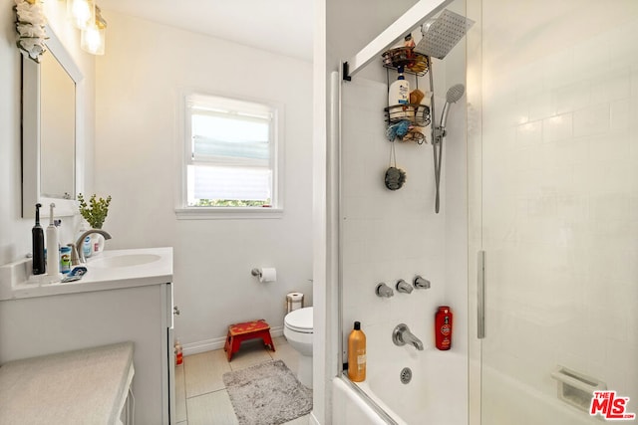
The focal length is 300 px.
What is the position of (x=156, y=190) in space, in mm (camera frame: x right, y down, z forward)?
(-1249, -168, 2307)

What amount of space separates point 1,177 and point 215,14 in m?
1.80

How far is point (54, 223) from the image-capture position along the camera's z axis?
4.55ft

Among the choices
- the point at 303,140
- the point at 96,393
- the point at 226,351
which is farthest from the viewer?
the point at 303,140

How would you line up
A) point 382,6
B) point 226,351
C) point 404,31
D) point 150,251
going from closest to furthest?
point 404,31
point 382,6
point 150,251
point 226,351

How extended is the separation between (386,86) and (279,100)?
143cm

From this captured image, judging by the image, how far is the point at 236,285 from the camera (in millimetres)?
2576

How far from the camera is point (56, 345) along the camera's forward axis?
1129 millimetres

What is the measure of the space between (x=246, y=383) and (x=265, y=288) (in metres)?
0.84

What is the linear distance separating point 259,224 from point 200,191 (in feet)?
1.85

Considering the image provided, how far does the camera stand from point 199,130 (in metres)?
2.51

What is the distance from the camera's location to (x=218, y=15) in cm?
224

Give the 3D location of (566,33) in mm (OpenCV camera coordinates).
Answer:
(1020, -739, 1239)

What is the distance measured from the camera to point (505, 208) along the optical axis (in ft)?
4.60

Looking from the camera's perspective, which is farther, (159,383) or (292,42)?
(292,42)

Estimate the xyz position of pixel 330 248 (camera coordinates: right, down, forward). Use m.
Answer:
(0.06, 0.17, 1.46)

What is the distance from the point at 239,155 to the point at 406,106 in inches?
63.8

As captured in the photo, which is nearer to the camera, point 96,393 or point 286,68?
point 96,393

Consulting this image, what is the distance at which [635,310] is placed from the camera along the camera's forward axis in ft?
3.46

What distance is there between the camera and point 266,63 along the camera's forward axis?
270 cm

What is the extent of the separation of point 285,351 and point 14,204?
1960 millimetres

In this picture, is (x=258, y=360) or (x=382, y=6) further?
(x=258, y=360)

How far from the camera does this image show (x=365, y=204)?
1526 millimetres
